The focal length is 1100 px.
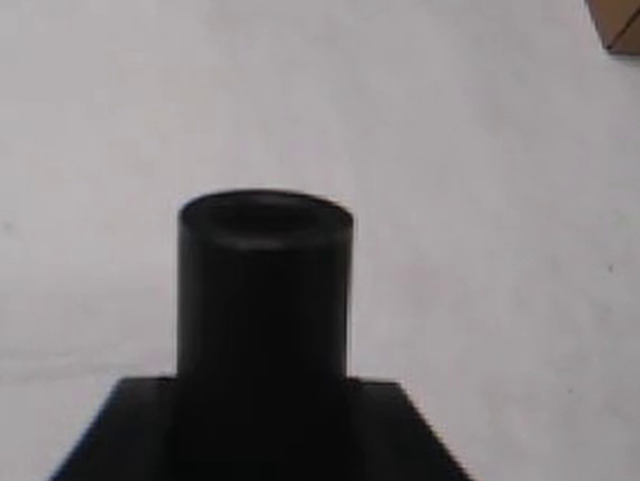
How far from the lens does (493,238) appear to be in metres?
0.363

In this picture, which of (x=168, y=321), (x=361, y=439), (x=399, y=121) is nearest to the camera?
(x=361, y=439)

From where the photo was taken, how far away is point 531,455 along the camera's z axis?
1.067 ft

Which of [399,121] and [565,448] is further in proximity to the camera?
[399,121]

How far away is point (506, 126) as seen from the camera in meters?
0.391

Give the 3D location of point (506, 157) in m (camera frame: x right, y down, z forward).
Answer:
(0.064, -0.029, 0.382)

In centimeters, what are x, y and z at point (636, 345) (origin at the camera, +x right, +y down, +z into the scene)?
(9.9, 3.2, 35.7)

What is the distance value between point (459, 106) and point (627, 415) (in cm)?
11.7

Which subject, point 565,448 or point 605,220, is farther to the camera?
point 605,220

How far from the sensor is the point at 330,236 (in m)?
0.111

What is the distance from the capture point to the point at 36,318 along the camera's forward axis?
0.982ft

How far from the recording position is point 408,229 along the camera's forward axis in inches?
13.92

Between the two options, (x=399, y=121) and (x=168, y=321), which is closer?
(x=168, y=321)

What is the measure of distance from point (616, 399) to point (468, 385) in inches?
1.88

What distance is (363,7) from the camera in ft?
1.313

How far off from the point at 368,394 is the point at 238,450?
0.046 ft

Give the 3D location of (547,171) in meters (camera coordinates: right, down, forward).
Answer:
(0.078, -0.024, 0.385)

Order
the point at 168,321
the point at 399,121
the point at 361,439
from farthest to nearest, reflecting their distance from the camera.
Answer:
1. the point at 399,121
2. the point at 168,321
3. the point at 361,439

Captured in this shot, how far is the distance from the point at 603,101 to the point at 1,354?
238mm

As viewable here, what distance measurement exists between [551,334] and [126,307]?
132 millimetres

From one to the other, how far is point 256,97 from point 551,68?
120 millimetres

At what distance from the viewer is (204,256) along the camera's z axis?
0.359 ft

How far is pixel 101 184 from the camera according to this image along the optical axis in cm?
32.7
